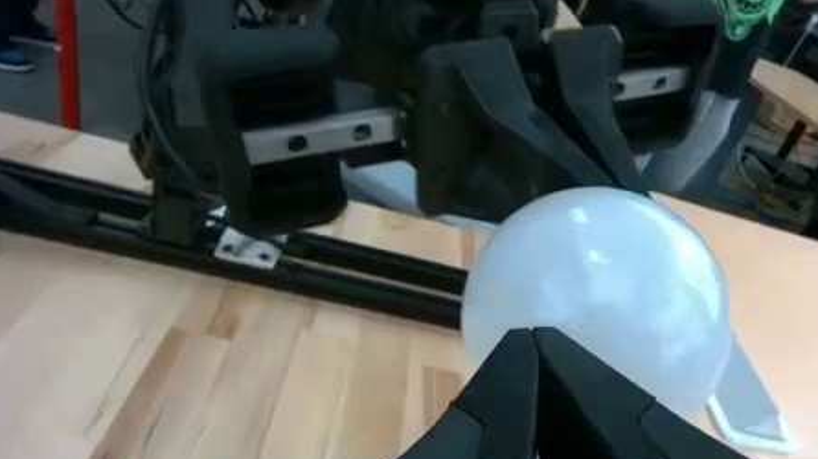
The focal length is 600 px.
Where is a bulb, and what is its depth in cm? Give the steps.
Position in the image: (598, 268)
Edges: (477, 260), (728, 320)
Size in pixels = sqrt((728 - 477)^2 + (320 - 260)^2) = 258 px
Physical size ≈ 6.1 cm
Depth = focal length * physical size / size in pixels = 600 * 6.1 / 258 = 14.2 cm
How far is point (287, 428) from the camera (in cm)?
40.4
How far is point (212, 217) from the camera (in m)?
0.51
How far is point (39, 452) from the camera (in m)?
0.34
